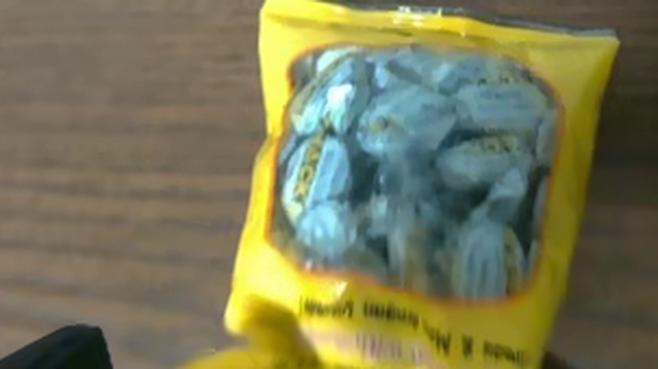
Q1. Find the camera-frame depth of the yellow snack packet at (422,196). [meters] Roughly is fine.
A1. 0.18

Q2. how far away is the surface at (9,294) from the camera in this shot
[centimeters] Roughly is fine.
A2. 24

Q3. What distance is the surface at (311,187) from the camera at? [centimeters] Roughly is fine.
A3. 19

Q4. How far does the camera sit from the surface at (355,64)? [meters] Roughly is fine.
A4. 0.20

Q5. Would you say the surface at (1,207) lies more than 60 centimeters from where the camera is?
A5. no

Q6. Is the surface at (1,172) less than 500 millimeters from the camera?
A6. yes

